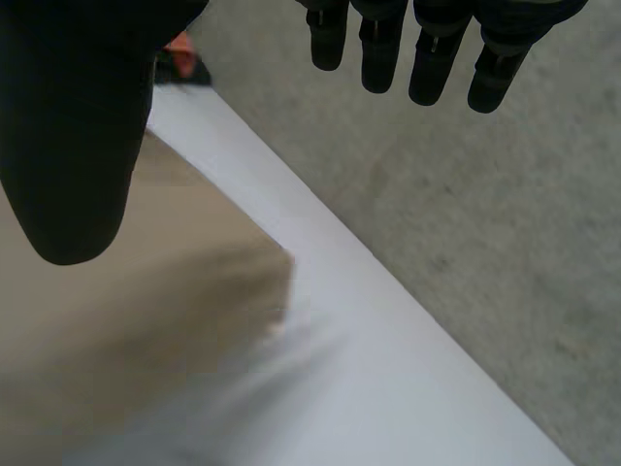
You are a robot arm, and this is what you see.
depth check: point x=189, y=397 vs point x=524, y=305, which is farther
point x=524, y=305
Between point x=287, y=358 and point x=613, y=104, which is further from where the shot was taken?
point x=613, y=104
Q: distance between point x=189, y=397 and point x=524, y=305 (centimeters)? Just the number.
52.8
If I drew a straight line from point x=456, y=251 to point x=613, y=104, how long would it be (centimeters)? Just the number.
29.1
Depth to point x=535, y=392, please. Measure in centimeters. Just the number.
56.5
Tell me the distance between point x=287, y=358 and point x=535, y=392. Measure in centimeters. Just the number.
46.4
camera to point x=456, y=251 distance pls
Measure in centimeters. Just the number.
61.8
